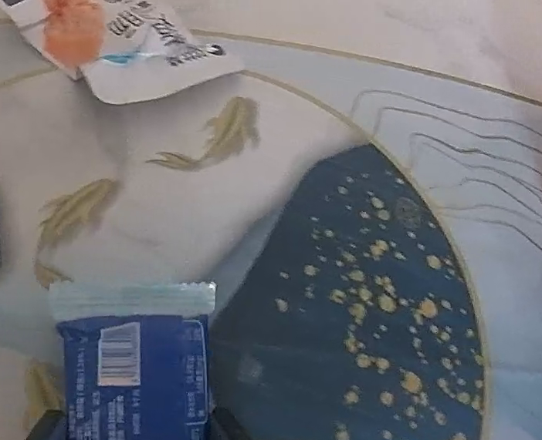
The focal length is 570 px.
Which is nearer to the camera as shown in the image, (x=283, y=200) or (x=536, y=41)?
(x=283, y=200)

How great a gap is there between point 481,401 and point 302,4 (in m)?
0.204

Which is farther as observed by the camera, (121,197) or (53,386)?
(121,197)

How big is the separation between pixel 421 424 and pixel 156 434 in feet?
0.311

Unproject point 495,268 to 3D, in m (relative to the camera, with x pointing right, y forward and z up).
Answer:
(0.091, 0.219, -0.017)

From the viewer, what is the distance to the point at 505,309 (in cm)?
21.0

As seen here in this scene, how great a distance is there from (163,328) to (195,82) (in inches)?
4.44

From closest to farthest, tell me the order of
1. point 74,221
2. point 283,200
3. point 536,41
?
point 74,221, point 283,200, point 536,41

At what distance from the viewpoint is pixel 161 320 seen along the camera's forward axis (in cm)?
14.7

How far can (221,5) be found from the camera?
0.269 metres

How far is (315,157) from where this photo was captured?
0.228 m

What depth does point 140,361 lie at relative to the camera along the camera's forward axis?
13.9 cm

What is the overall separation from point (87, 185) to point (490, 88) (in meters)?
0.206

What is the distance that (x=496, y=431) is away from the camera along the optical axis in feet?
0.601

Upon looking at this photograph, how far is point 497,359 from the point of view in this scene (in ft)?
0.650

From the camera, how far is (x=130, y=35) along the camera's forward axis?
0.737ft

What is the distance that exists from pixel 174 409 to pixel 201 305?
30 mm

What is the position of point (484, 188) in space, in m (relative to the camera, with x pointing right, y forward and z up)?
(0.094, 0.240, 0.016)

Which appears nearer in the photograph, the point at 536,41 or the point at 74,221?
the point at 74,221

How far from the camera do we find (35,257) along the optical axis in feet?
0.598

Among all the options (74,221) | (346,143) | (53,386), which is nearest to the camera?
(53,386)

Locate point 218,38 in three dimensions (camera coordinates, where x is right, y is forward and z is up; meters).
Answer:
(-0.021, 0.255, 0.084)

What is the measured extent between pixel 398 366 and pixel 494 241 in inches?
2.93
